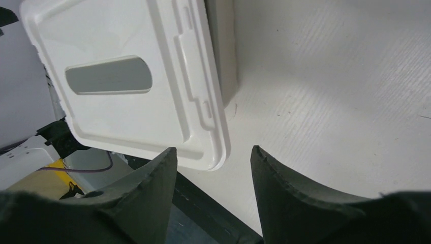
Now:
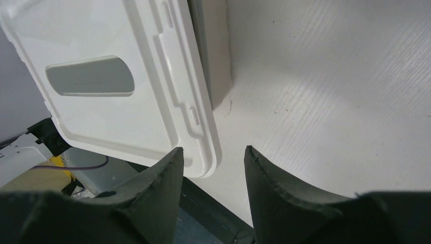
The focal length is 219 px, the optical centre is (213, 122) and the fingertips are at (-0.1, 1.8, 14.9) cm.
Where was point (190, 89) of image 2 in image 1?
[205, 85]
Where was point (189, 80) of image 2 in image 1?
[204, 76]
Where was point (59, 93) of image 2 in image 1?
[76, 92]
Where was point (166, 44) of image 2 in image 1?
[185, 44]
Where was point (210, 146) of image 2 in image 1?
[220, 139]
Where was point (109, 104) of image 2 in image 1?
[123, 102]
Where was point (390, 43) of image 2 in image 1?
[384, 49]
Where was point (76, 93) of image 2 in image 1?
[93, 92]
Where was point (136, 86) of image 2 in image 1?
[154, 83]
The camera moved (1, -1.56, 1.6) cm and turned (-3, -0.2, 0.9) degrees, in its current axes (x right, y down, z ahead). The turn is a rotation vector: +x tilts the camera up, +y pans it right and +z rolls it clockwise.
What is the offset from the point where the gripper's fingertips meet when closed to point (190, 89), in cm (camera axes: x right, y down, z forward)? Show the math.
In image 1: (205, 85)
Lens distortion: small
Corrected for the turn = (205, 85) rotated by (3, 0.2, -0.9) degrees = (205, 73)
Shift in y = 73 - 89 = -16 px
Pixels from centre = 73 - 122 = -49 px
Depth = (focal length * move down - pixels from centre * move ahead) / shift = (219 * (-1.56) - (-49) * 1.6) / (-16) = (-341.64 - (-78.4)) / (-16) = -263.24 / (-16) = 16.5 cm
Right of the camera = (x - centre x) * depth / focal length = (190 - 213) * 16.5 / 219 = -1.7 cm
Down from the camera = (y - centre y) * depth / focal length = (89 - 122) * 16.5 / 219 = -2.5 cm
From the fingertips = (right, down, depth) - fingertips = (-1.7, -2.5, 16.5) - (-0.1, 1.8, 14.9) = (-1.6, -4.3, 1.6) cm
If I closed now, would that point be between the fingertips? no
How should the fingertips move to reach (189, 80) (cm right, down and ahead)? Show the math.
In image 1: (204, 76)
Lens distortion: small
Corrected for the turn = (204, 76) rotated by (3, 0.2, -0.9) degrees = (204, 64)
Shift in y = 64 - 80 = -16 px
Pixels from centre = 64 - 122 = -58 px
Depth = (focal length * move down - pixels from centre * move ahead) / shift = (219 * (-1.56) - (-58) * 1.6) / (-16) = (-341.64 - (-92.8)) / (-16) = -248.84 / (-16) = 15.6 cm
Right of the camera = (x - centre x) * depth / focal length = (189 - 213) * 15.6 / 219 = -1.7 cm
Down from the camera = (y - centre y) * depth / focal length = (80 - 122) * 15.6 / 219 = -3.0 cm
From the fingertips = (right, down, depth) - fingertips = (-1.7, -3.0, 15.6) - (-0.1, 1.8, 14.9) = (-1.6, -4.8, 0.7) cm
If I closed now, would that point be between the fingertips? no
